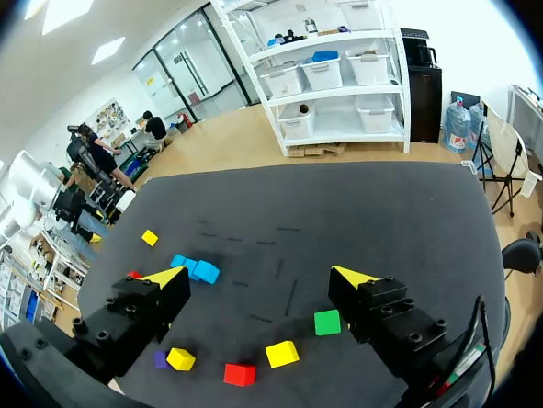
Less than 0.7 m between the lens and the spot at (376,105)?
No.
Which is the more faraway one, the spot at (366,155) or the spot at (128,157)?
spot at (128,157)
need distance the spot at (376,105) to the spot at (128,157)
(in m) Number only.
4.33
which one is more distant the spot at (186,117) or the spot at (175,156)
spot at (186,117)
